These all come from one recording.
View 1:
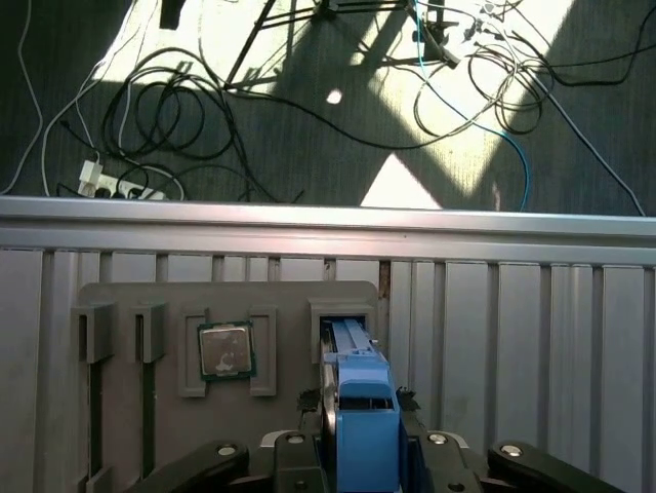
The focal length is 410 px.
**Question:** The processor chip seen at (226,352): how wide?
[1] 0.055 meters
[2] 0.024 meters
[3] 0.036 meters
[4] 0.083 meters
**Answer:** [3]

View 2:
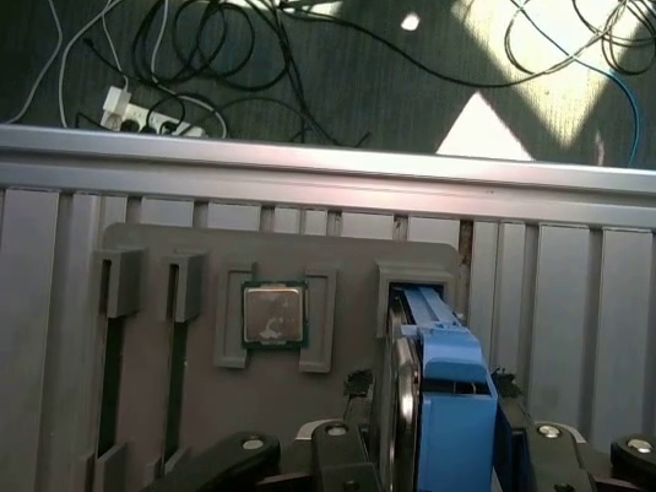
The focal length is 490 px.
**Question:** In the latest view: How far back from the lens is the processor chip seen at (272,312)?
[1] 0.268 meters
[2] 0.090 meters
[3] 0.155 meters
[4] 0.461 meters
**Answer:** [1]

